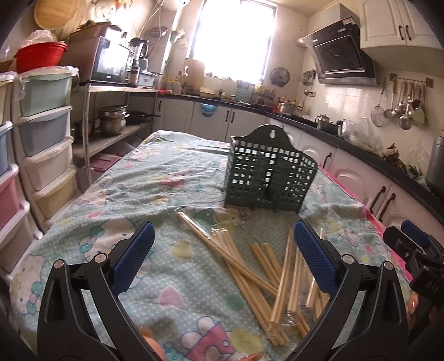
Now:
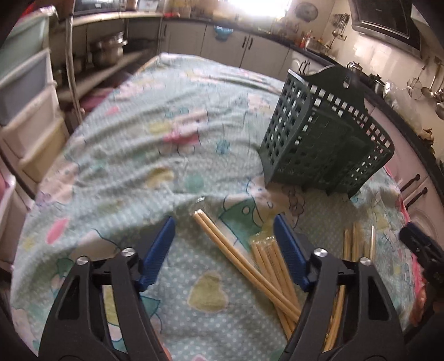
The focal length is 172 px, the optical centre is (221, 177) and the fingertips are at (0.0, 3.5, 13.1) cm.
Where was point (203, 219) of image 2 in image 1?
[183, 215]
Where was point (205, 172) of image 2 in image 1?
[186, 199]
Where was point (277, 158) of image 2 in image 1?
[226, 187]
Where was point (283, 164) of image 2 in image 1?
[230, 190]
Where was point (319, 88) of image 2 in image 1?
[252, 143]
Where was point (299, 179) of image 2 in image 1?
[245, 201]
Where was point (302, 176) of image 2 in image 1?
[247, 198]
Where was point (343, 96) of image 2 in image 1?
[273, 144]
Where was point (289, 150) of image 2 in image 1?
[231, 181]
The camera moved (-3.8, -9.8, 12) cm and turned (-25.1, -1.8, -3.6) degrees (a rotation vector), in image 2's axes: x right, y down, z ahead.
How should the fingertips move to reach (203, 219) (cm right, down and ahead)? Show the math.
In image 1: (183, 215)
Lens distortion: small
Without the rotation = (183, 215) rotated by (25.1, 1.8, 3.6) degrees = (189, 136)
Parallax in y = 136 - 219 = -83 px
Pixels from centre = 136 - 177 = -41 px
Depth = (focal length * move down - pixels from centre * move ahead) / parallax = (172 * (-9.8) - (-41) * 12) / (-83) = (-1685.6 - (-492)) / (-83) = -1193.6 / (-83) = 14.4 cm
Right of the camera = (x - centre x) * depth / focal length = (203 - 221) * 14.4 / 172 = -1.5 cm
Down from the camera = (y - centre y) * depth / focal length = (219 - 177) * 14.4 / 172 = 3.5 cm
Offset = (right, down, depth) - fingertips = (-1.5, 3.5, 14.4) - (0.0, 3.5, 13.1) = (-1.5, 0.0, 1.3) cm
Between the fingers? maybe
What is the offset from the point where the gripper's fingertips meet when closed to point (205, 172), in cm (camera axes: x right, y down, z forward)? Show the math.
In image 1: (186, 199)
Lens distortion: small
Without the rotation = (186, 199) rotated by (25.1, 1.8, 3.6) degrees = (191, 120)
Parallax in y = 120 - 172 = -52 px
Pixels from centre = 120 - 177 = -57 px
Depth = (focal length * move down - pixels from centre * move ahead) / parallax = (172 * (-9.8) - (-57) * 12) / (-52) = (-1685.6 - (-684)) / (-52) = -1001.6 / (-52) = 19.3 cm
Right of the camera = (x - centre x) * depth / focal length = (205 - 221) * 19.3 / 172 = -1.8 cm
Down from the camera = (y - centre y) * depth / focal length = (172 - 177) * 19.3 / 172 = -0.6 cm
Offset = (right, down, depth) - fingertips = (-1.8, -0.6, 19.3) - (0.0, 3.5, 13.1) = (-1.8, -4.1, 6.2) cm
Between the fingers? no
